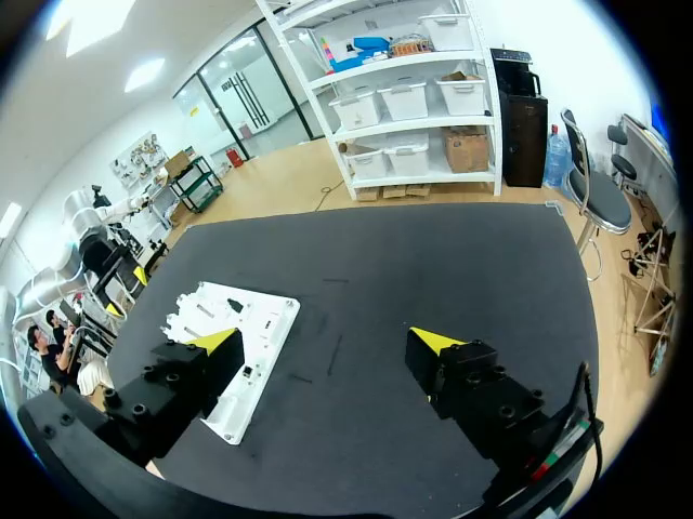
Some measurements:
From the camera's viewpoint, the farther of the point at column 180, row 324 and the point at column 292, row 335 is the point at column 180, row 324.
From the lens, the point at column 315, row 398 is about 24.4 centimeters away.
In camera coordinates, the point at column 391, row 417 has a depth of 19.9 centimeters.
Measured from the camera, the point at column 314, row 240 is 45.2 centimeters away.
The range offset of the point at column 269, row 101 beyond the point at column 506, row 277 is 244.3 centimeters.
